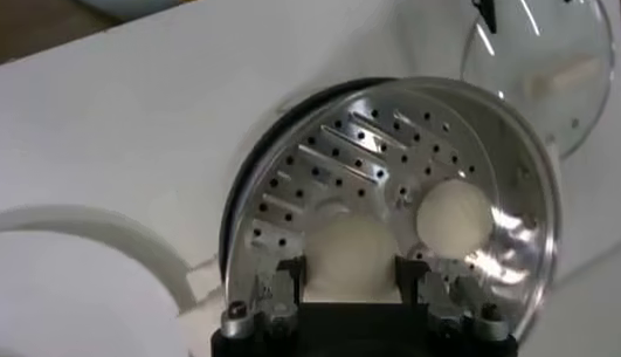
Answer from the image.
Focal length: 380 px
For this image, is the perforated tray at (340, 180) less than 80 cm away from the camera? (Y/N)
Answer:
Y.
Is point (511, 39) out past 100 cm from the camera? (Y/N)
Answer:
N.
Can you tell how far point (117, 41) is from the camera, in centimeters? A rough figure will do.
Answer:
About 41 cm.
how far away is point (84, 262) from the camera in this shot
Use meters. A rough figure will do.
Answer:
About 0.43 m.
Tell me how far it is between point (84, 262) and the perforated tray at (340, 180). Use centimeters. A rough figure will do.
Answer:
About 30 cm.
